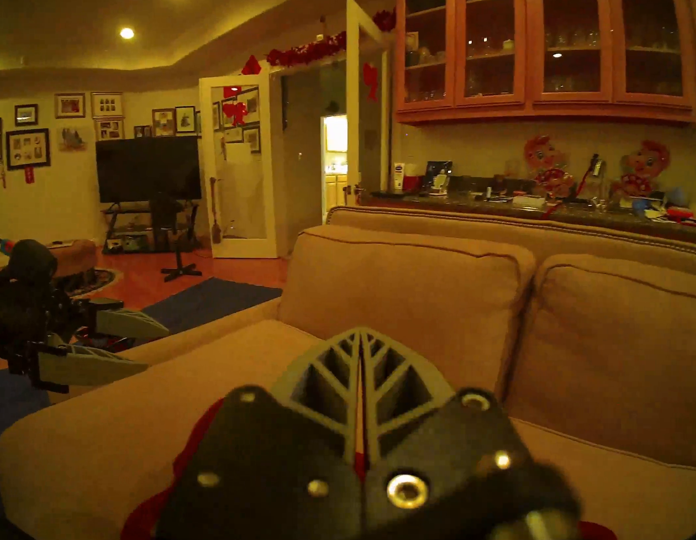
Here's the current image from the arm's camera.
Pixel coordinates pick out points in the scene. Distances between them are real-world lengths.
The spot at pixel [443, 233] and the spot at pixel [557, 274] are 0.35 meters apart.
Comparing how far the spot at pixel [443, 233] and the spot at pixel [339, 120] are from the camera, the farther is the spot at pixel [339, 120].
Measured from the camera, the spot at pixel [181, 203] is 4.17 meters away.
The 3D distance between the spot at pixel [91, 36] and the spot at pixel [271, 414] comes to 5.14 meters.
A straight line from the spot at pixel [339, 120] to the spot at pixel [181, 203] would be 2.36 meters long.
The spot at pixel [91, 36] sits 3.02 meters from the camera.
The camera is separated from the spot at pixel [557, 274] by 0.55 meters.
